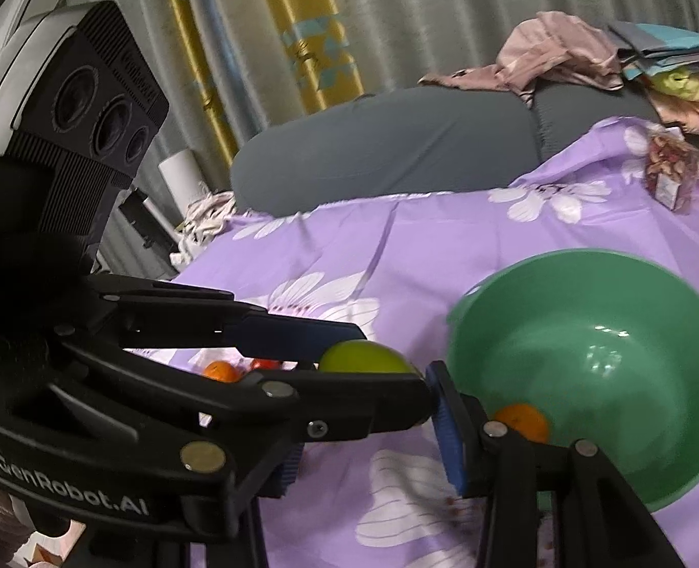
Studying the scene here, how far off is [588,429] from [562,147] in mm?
502

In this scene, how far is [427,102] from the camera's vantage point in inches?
21.46

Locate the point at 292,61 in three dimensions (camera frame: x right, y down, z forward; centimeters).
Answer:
(-22.2, -80.2, 91.4)

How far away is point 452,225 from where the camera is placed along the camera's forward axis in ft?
1.437

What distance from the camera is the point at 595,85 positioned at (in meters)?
0.355

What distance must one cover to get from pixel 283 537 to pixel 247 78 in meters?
1.251

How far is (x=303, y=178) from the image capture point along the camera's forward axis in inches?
27.66

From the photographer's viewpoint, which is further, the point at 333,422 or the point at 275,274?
the point at 275,274

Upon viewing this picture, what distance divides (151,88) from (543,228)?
42.3 centimetres

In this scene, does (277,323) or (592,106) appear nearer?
(277,323)

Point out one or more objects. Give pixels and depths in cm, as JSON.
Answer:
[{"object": "small orange", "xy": [521, 420], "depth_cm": 15.5}, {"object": "bowl", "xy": [602, 338], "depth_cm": 19.8}]

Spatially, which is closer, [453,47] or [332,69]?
[453,47]

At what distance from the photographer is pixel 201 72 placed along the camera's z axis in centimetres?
94.8

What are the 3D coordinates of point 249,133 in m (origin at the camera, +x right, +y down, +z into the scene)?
(-0.396, -0.581, 1.076)

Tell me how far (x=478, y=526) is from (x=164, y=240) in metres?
1.592

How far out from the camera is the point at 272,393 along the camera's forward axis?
0.204 feet

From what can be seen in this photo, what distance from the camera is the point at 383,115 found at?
1.925ft

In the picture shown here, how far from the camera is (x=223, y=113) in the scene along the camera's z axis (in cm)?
106.2
